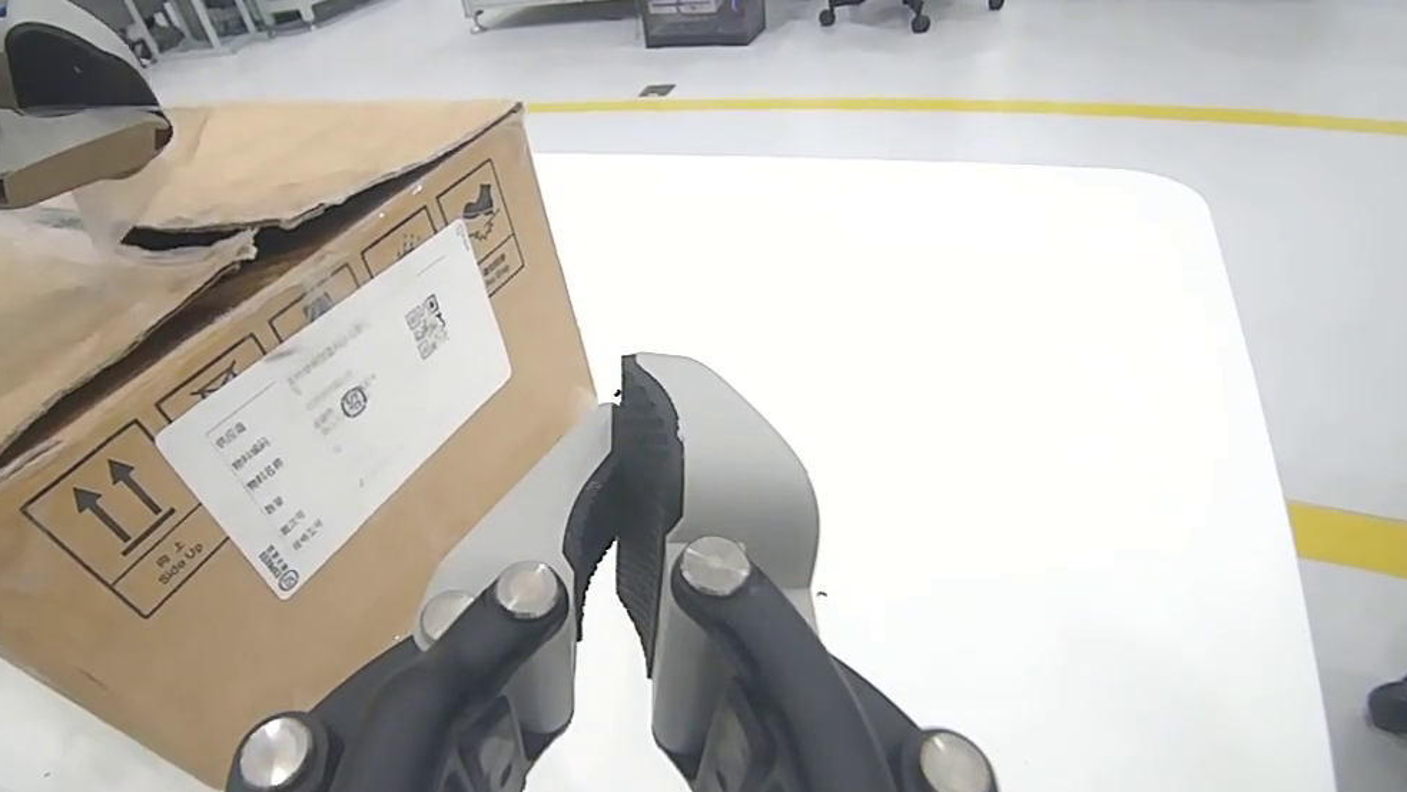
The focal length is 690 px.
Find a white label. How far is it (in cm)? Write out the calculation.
Position in the image: (315, 433)
Endpoints: (217, 519), (493, 312)
Span in the image = √((493 − 217)² + (519 − 312)²) = 345 px
Actual span ≈ 12.3 cm
Distance from the camera = focal length × actual span / span in the image = 690 × 12.3 / 345 = 24.6 cm
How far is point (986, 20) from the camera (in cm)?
255.1
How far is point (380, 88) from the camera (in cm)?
318.8
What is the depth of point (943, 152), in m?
1.844
